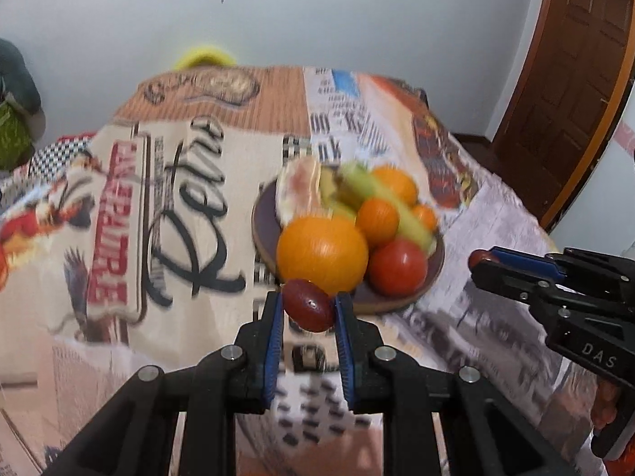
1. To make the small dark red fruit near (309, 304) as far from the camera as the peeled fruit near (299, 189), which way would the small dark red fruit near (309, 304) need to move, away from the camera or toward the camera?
Away from the camera
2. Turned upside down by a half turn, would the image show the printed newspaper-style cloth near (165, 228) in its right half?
Yes
